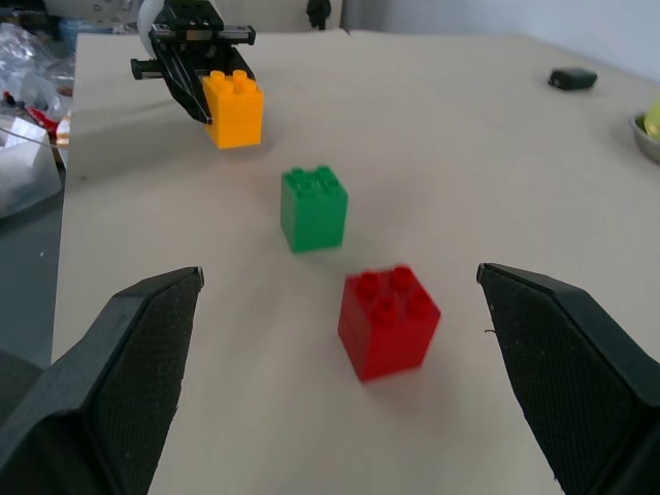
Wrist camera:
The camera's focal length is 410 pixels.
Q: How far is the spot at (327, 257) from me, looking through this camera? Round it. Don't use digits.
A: ten inches
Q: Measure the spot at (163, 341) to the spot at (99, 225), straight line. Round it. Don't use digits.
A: eight inches
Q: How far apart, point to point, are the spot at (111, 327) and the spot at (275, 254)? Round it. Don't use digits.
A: seven inches
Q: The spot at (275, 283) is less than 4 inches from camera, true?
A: no
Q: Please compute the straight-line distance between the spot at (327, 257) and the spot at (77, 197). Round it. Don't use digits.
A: seven inches
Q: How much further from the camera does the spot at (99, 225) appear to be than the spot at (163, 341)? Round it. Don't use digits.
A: seven inches
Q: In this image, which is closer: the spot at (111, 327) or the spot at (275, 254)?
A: the spot at (111, 327)
